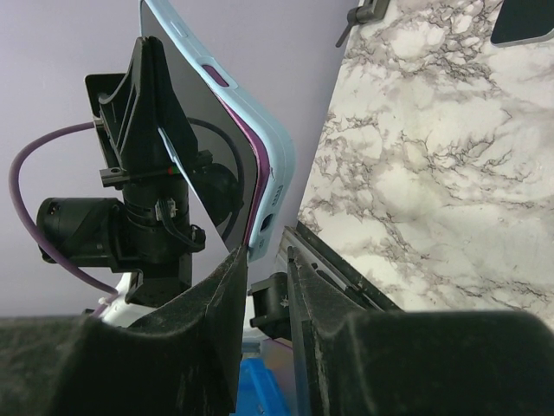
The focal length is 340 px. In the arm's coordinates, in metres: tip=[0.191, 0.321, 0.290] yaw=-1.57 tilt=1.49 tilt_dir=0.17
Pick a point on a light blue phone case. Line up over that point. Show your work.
Light blue phone case: at (272, 133)
Where the gripper would land: (266, 255)
Gap right in the picture ≈ 0.047 m
Gap up in the picture ≈ 0.024 m
Picture right, in the arm's axes = (cos(yaw), sin(yaw)) = (cos(-1.57), sin(-1.57)) = (0.001, -1.000)
Picture up, in the arm's axes = (-sin(yaw), cos(yaw)) = (1.000, 0.001)
Move = gap right × picture right + gap up × picture up = 0.047 × (0.001, -1.000) + 0.024 × (1.000, 0.001) = (0.024, -0.047) m
Target = tip + move = (0.191, 0.321) + (0.024, -0.047) = (0.215, 0.274) m
Length of the move = √(0.024² + (-0.047)²) = 0.053 m
Lined up to begin with (within 0.02 m)? 0.053 ≥ 0.02, so no
